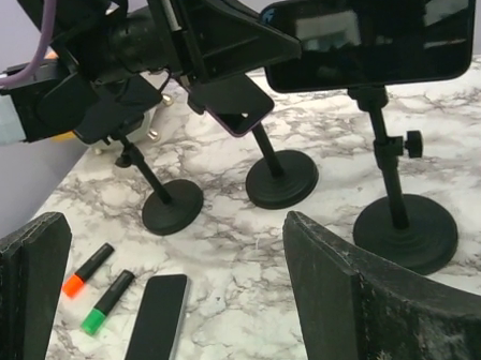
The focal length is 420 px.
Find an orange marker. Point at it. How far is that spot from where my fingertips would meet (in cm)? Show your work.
Where the fingertips would meet: at (173, 222), depth ≈ 14.9 cm
Orange marker: at (75, 282), depth ≈ 68.0 cm
Ahead = object depth − fingertip depth = 68.0 − 14.9 = 53.1 cm
Right of the fingertips ≈ -18.0 cm
Down from the fingertips ≈ 16.8 cm
Distance = √(ahead² + right² + down²) = √(53.1² + (-18.0)² + 16.8²) = 58.5 cm
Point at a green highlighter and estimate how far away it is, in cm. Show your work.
Location: (112, 297)
Edge pixels: (86, 332), (129, 271)
Apparent size = √((129 − 86)² + (332 − 271)²) = 75 px
Physical size ≈ 10.5 cm
Distance = focal length × physical size / apparent size = 420 × 10.5 / 75 = 58.8 cm
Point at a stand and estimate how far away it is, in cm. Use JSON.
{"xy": [409, 230], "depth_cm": 48.2}
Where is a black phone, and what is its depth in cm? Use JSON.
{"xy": [399, 30], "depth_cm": 29.8}
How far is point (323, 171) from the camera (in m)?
0.631
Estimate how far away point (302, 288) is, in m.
0.125
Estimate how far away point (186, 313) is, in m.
0.562
